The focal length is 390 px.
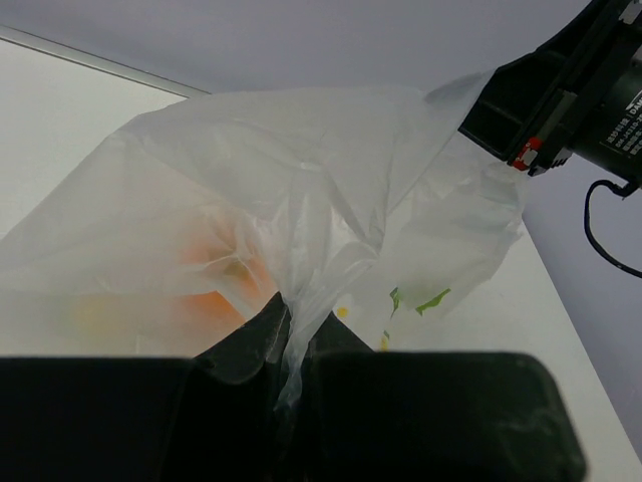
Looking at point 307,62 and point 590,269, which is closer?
point 307,62

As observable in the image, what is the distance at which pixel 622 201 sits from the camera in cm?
69.5

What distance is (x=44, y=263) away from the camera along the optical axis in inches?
12.95

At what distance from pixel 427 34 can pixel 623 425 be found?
695 mm

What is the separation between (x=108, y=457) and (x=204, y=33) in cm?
54.2

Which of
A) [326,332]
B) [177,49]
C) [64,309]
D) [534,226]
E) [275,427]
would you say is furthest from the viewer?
[534,226]

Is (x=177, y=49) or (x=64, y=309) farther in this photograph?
(x=177, y=49)

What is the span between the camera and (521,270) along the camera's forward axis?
2.388ft

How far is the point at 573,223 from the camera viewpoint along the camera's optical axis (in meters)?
0.76

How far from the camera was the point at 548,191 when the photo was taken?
0.81m

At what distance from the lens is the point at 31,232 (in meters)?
0.34

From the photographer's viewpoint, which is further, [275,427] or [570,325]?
[570,325]

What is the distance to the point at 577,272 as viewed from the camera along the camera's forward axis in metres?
0.74

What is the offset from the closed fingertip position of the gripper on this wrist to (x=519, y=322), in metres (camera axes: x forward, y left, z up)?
(0.484, -0.335, -0.106)

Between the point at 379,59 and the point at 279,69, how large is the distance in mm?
140

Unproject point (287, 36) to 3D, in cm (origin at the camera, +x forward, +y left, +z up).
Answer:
(49.6, 3.8, 26.8)

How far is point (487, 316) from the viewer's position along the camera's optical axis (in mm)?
598

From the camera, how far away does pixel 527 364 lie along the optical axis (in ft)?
0.12

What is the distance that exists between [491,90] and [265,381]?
246 millimetres

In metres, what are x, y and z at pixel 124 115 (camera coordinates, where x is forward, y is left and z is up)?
(0.466, 0.230, 0.157)

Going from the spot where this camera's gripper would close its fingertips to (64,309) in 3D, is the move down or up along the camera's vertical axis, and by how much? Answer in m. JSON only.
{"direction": "down", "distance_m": 0.035}

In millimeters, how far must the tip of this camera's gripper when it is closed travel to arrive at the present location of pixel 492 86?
187

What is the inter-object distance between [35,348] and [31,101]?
27.5cm

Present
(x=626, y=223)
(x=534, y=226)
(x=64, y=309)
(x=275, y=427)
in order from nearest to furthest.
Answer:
(x=275, y=427) < (x=64, y=309) < (x=626, y=223) < (x=534, y=226)

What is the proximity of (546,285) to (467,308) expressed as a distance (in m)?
0.27

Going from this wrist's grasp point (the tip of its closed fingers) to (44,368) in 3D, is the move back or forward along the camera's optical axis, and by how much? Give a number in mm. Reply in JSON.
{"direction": "back", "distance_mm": 116}

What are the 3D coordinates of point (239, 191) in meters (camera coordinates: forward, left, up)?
(0.288, 0.057, 0.041)
